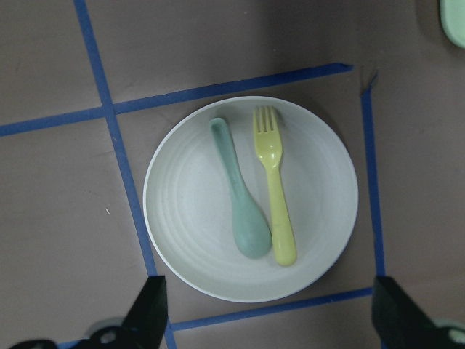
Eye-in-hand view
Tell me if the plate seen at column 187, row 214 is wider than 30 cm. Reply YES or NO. NO
